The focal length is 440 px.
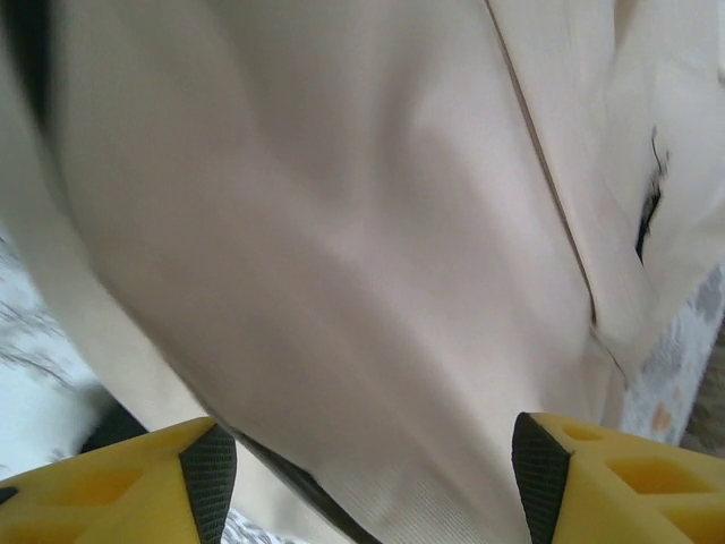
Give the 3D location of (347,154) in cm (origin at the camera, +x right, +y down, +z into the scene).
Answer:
(-0.7, -4.6, 17.1)

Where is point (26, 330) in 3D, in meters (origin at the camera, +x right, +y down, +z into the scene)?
(-0.104, 0.018, 0.133)

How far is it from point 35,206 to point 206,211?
0.146 feet

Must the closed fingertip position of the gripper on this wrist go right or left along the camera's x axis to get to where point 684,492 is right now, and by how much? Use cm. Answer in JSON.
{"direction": "right", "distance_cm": 4.5}

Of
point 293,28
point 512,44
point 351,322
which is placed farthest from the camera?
point 512,44

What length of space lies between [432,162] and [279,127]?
7.4cm

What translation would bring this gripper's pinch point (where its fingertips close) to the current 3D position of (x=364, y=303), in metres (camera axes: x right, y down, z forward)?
(-0.003, -0.022, 0.084)

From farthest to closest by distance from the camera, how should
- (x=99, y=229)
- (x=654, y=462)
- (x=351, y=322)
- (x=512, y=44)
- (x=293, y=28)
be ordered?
(x=512, y=44) > (x=351, y=322) > (x=293, y=28) > (x=99, y=229) > (x=654, y=462)

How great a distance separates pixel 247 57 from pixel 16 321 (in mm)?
108

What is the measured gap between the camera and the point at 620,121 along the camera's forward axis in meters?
0.32

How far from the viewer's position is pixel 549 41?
0.24 m

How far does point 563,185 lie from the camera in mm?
277

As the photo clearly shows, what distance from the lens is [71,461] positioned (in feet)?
0.23

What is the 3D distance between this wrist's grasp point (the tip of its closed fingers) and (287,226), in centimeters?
8.5

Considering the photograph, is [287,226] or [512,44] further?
[512,44]

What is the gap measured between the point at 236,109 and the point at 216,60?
1.5 centimetres

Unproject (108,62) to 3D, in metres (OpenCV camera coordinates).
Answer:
(-0.070, -0.057, 0.118)

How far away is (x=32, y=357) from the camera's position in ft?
0.45

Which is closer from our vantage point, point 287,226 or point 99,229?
point 99,229

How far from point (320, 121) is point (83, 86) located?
0.07m

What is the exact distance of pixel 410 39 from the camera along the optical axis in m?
0.18

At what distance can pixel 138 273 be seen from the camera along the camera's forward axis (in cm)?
12.7

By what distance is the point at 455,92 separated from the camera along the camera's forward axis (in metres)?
0.20

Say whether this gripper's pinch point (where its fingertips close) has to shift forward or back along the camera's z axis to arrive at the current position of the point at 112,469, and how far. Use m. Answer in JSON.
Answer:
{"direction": "back", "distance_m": 0.023}

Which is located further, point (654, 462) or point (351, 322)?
point (351, 322)

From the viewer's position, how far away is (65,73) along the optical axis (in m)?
0.11

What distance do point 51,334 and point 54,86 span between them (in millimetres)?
74
